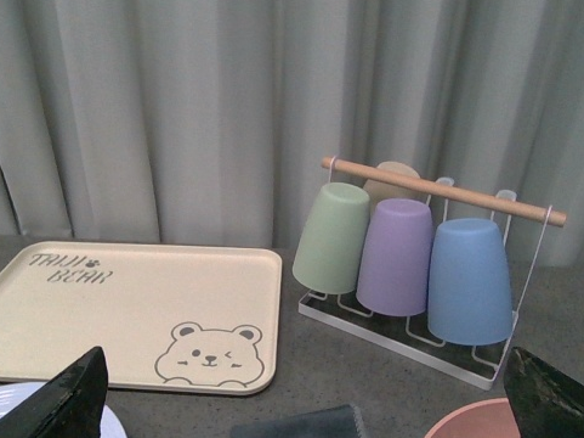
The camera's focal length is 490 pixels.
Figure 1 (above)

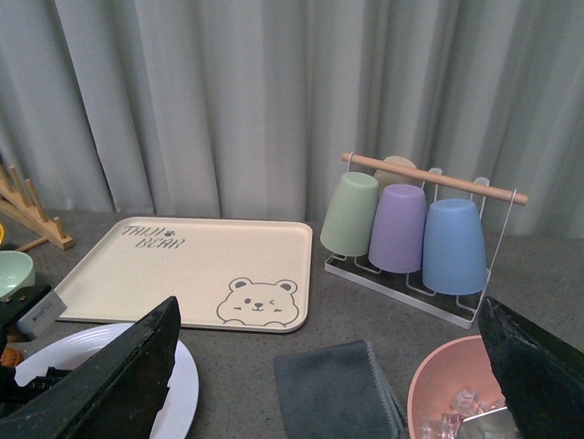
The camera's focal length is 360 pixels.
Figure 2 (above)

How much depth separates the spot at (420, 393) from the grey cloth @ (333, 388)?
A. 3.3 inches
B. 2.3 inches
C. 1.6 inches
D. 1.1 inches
A.
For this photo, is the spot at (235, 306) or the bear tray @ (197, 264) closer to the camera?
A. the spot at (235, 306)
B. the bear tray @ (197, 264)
A.
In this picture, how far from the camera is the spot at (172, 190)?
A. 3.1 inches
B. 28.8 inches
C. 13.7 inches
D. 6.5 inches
B.
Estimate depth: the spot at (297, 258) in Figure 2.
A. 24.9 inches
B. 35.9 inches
A.
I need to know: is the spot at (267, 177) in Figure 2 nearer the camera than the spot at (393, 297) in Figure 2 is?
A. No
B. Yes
A.
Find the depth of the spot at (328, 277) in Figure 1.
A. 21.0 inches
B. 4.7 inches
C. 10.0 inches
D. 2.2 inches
A.
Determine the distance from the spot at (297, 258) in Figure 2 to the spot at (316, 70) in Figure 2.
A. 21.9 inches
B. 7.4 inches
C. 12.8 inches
C.
